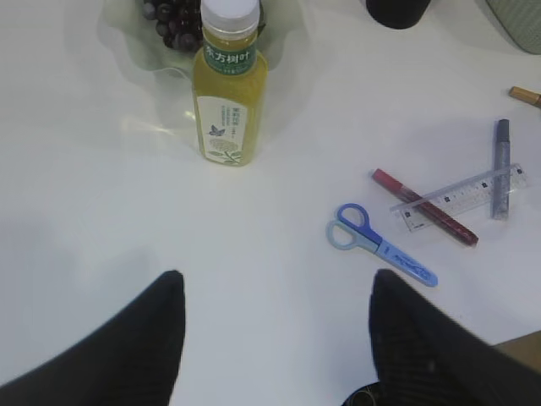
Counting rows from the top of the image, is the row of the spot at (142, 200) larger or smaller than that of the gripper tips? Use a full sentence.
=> The row number is smaller for the spot at (142, 200).
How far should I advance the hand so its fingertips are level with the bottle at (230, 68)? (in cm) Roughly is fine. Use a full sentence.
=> Along where the gripper points, the separation between its tips and the bottle at (230, 68) is 23 centimeters.
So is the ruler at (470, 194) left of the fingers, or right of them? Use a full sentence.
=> Relative to the gripper, the ruler at (470, 194) is on the right.
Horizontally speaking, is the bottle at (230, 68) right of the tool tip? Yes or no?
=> no
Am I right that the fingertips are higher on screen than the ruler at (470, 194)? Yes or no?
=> No.
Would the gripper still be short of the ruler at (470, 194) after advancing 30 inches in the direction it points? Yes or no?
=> no
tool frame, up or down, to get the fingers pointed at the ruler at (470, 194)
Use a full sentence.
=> In the end effector's frame, the vertical direction toward the ruler at (470, 194) is down.
